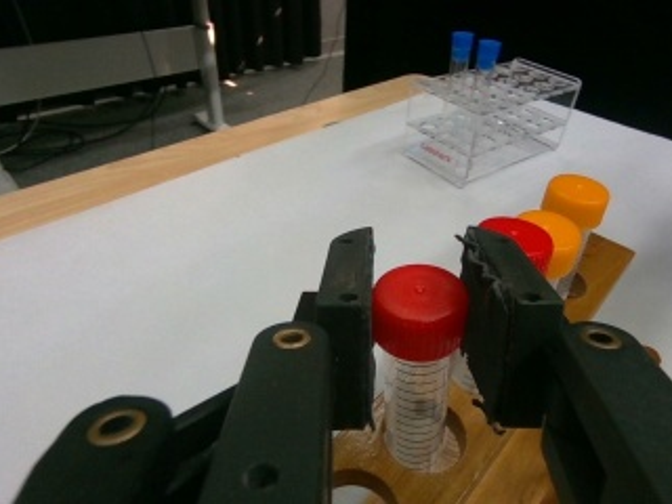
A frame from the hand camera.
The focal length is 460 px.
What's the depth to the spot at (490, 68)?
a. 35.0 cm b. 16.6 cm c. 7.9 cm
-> a
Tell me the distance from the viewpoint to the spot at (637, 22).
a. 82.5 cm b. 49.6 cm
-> a
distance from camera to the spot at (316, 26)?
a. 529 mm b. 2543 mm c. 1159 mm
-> b
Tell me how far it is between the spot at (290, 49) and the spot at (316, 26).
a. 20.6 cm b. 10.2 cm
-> a
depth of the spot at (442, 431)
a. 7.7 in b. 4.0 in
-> b
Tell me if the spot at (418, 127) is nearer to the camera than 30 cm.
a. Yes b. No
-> b
